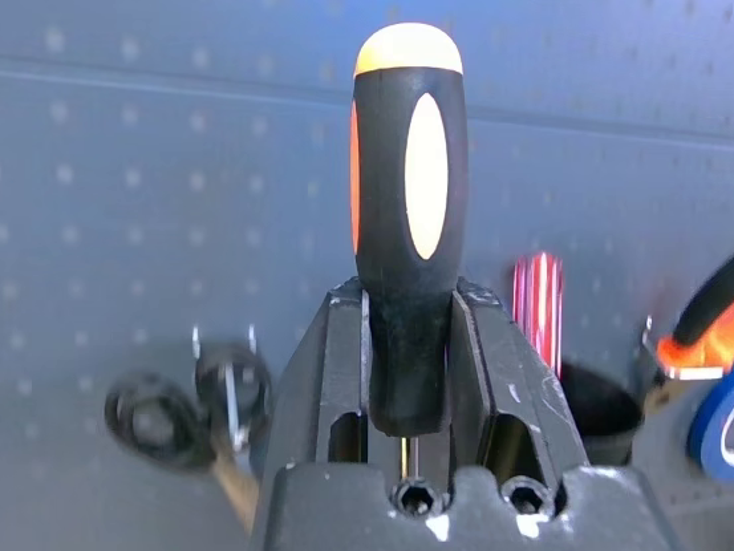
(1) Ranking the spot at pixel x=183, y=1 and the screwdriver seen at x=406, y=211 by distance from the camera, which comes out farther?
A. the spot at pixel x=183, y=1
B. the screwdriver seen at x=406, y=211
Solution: A. the spot at pixel x=183, y=1
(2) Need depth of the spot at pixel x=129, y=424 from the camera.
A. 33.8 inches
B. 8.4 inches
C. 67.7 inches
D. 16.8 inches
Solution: B. 8.4 inches
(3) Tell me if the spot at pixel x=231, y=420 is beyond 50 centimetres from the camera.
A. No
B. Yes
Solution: A. No
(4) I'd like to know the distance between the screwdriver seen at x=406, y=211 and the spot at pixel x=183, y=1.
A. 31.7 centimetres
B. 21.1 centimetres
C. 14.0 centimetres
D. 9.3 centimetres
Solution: C. 14.0 centimetres
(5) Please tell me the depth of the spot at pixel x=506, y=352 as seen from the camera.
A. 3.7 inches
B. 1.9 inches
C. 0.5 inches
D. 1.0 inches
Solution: A. 3.7 inches
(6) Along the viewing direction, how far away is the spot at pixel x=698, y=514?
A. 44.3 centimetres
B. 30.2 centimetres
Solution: A. 44.3 centimetres
